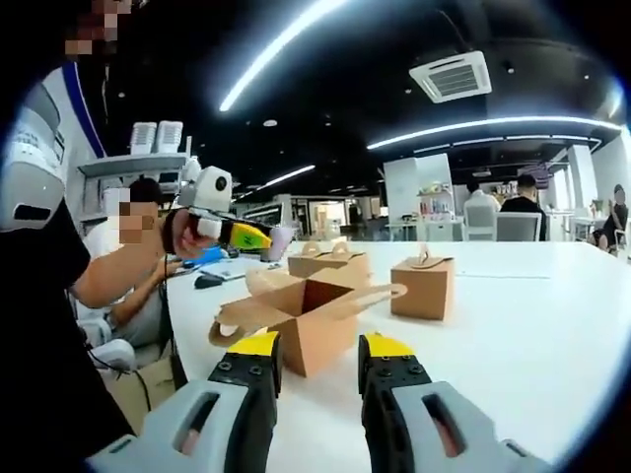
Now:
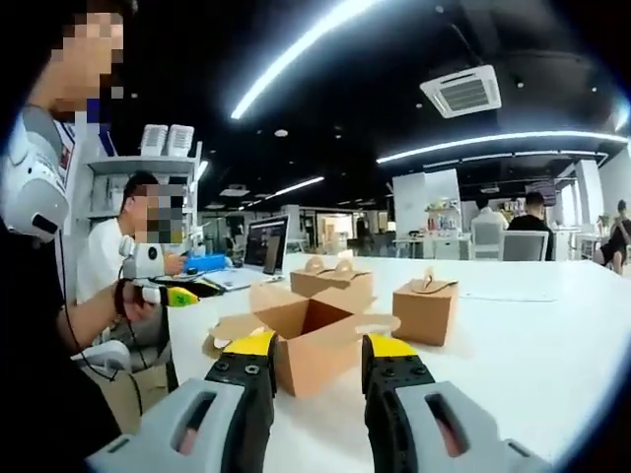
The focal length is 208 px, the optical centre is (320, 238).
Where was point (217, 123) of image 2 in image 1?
[205, 116]
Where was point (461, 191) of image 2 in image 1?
[453, 175]
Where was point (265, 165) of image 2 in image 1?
[255, 155]
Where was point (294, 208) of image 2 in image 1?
[286, 197]
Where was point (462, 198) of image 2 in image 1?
[454, 182]
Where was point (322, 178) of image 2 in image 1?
[313, 167]
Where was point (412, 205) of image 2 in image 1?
[404, 190]
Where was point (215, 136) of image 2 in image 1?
[204, 129]
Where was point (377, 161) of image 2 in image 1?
[367, 147]
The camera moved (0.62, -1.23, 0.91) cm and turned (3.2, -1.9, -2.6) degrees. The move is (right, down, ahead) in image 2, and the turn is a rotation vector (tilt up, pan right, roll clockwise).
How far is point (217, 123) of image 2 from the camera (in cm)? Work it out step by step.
Match in image 1: (205, 116)
Lens distortion: too large to triangulate
Estimated depth: about 262.7 cm
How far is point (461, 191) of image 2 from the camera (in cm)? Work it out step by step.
Match in image 1: (453, 175)
Lens distortion: too large to triangulate
Estimated depth: about 462.3 cm
